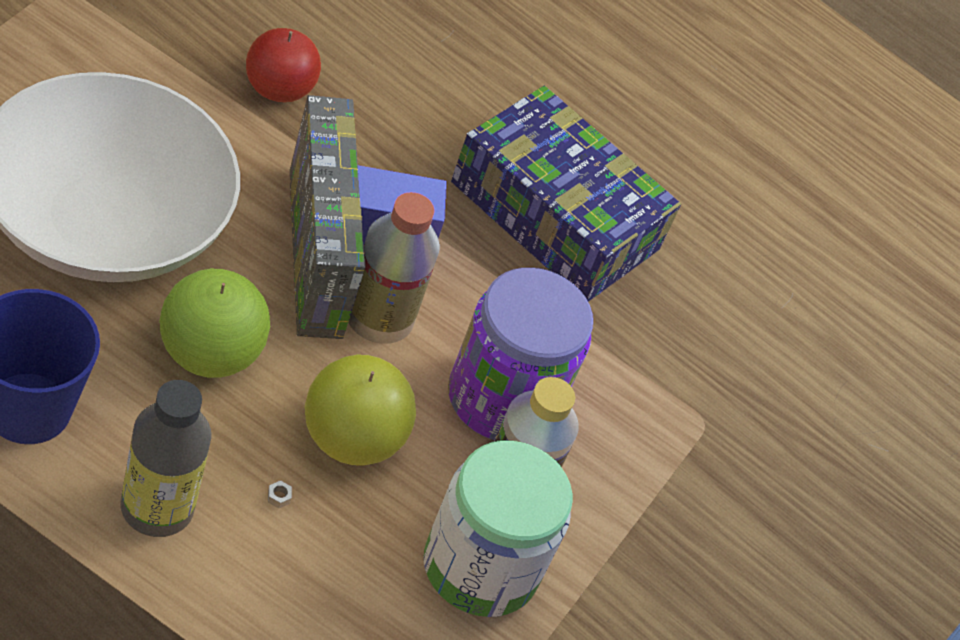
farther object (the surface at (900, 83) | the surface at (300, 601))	the surface at (900, 83)
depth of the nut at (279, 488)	1.5 m
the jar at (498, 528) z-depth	1.4 m
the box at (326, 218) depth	1.5 m
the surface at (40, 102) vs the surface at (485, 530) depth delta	0.2 m
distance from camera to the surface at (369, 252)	1.5 m
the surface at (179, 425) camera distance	1.4 m
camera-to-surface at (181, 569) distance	1.4 m
